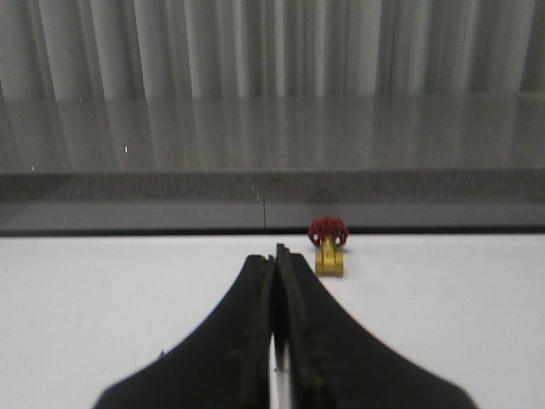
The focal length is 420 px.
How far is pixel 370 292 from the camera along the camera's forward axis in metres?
0.461

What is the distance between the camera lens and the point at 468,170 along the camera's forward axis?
21.24 inches

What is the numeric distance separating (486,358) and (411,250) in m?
0.194

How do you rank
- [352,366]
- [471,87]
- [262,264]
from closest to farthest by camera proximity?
[352,366] < [262,264] < [471,87]

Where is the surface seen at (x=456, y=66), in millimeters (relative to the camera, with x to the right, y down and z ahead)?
(447, -289, 1024)

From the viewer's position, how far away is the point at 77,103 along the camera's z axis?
3.672 feet

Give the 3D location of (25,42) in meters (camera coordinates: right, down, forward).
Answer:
(-0.639, -0.370, 1.088)

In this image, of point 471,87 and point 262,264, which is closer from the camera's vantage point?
point 262,264

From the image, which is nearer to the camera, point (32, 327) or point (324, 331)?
point (324, 331)

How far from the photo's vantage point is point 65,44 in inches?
42.47

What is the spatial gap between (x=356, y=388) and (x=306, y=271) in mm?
50

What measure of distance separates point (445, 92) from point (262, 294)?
107.7 cm

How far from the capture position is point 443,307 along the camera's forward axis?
1.420ft

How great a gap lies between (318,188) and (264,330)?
49.3cm

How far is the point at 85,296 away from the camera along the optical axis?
472 millimetres

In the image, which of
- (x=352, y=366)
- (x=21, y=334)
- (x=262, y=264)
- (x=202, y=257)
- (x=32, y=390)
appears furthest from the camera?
(x=202, y=257)

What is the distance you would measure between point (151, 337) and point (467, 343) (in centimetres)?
29.4

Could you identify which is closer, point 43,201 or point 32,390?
point 32,390

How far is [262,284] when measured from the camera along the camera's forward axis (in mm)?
103

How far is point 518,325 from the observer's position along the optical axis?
15.74 inches

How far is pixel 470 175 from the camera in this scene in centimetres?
54.3

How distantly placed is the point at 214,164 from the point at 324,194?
16.0cm

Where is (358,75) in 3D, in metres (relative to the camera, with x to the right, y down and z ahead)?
(0.210, -0.272, 1.035)
